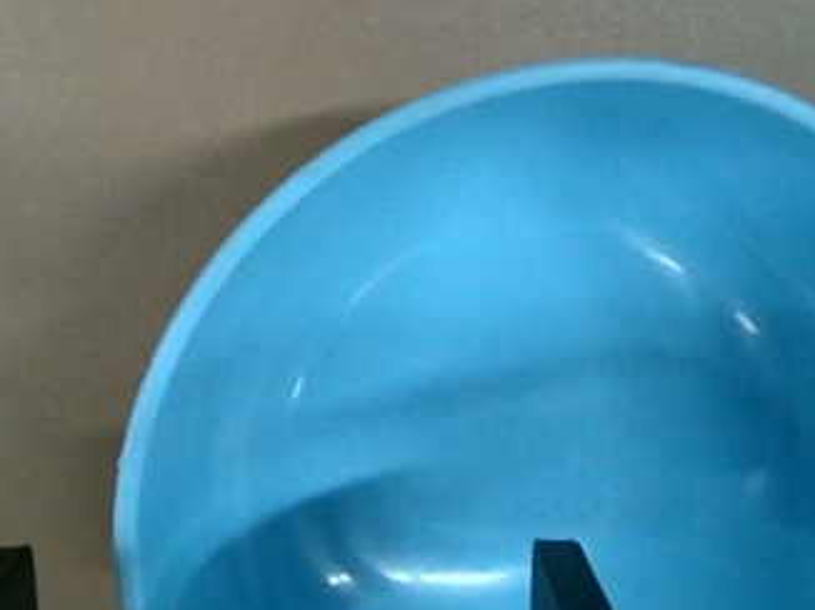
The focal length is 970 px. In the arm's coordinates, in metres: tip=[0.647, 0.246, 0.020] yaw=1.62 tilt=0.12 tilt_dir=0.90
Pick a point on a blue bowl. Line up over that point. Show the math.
Blue bowl: at (626, 308)
Spot straight below the gripper: (285, 550)
Error right in the image ≈ 0.064 m
Error up in the image ≈ 0.040 m
Image right, in the arm's axes = (cos(yaw), sin(yaw)) = (cos(1.62), sin(1.62)) = (-0.049, 0.999)
Image up, in the arm's axes = (-sin(yaw), cos(yaw)) = (-0.999, -0.049)
Move = error right × image right + error up × image up = 0.064 × (-0.049, 0.999) + 0.040 × (-0.999, -0.049) = (-0.043, 0.062) m
New position = tip + move = (0.647, 0.246) + (-0.043, 0.062) = (0.604, 0.308) m
Distance to move = √((-0.043)² + 0.062²) = 0.075 m
Already lined up (within 0.02 m)? 0.075 ≥ 0.02, so no
